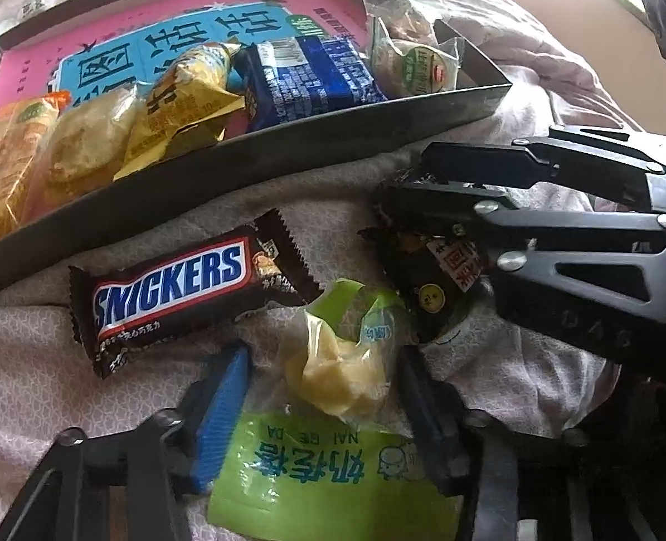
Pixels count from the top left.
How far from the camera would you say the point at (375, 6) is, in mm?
159 mm.

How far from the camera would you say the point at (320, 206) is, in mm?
135 mm.

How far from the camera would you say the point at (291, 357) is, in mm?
105 mm.

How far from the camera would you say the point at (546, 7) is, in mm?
958 mm.

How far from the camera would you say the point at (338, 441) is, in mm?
96 mm.

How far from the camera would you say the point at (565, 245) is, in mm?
81 mm.

